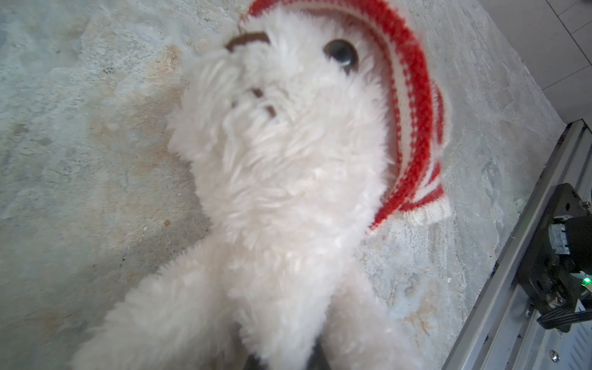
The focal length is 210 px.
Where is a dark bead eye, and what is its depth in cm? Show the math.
Pixel: (340, 50)
Edges: (330, 41), (357, 66)
Size in pixels = √((357 − 330)² + (66 − 41)²) = 37 px
Physical size ≈ 1.3 cm
Depth = focal length × physical size ÷ size in pixels = 210 × 1.3 ÷ 37 = 7.4 cm
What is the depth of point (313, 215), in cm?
6.6
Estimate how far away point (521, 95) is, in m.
0.348
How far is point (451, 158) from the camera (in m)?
0.246
